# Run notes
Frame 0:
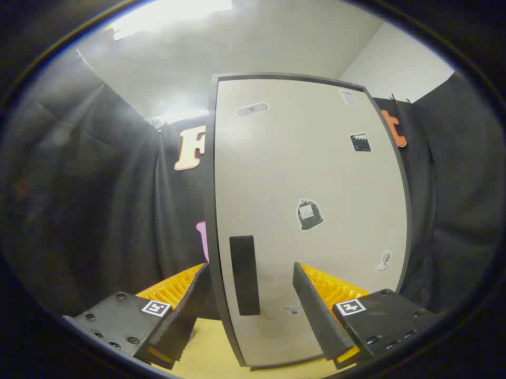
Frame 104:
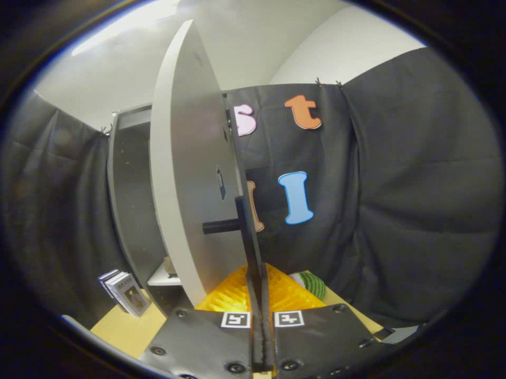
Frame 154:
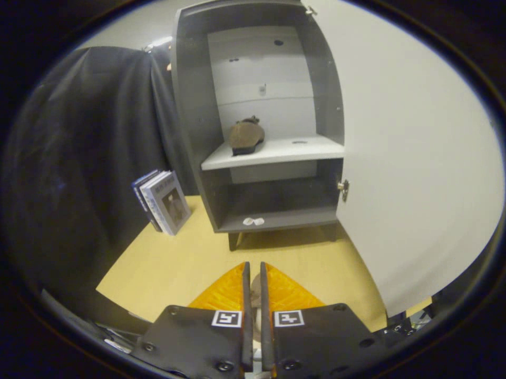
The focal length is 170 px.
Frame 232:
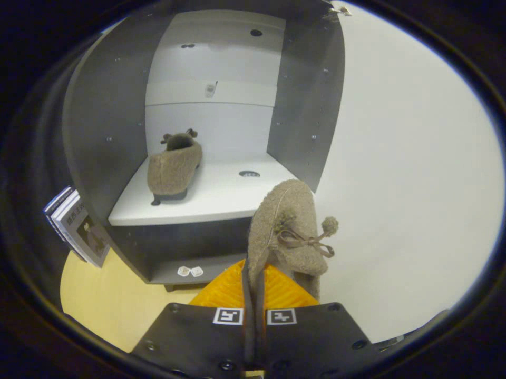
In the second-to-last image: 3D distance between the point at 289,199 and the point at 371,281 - 398 millimeters
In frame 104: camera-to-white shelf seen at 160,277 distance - 391 millimeters
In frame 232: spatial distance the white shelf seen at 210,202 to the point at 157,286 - 368 millimeters
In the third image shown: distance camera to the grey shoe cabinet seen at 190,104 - 316 millimeters
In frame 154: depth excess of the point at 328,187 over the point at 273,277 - 445 millimeters
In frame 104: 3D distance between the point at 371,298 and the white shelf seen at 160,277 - 1145 millimeters
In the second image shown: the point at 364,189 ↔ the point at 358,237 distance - 324 millimeters
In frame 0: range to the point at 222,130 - 236 millimeters
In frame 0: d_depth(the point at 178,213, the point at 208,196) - 543 millimeters
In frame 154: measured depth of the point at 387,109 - 163 millimeters
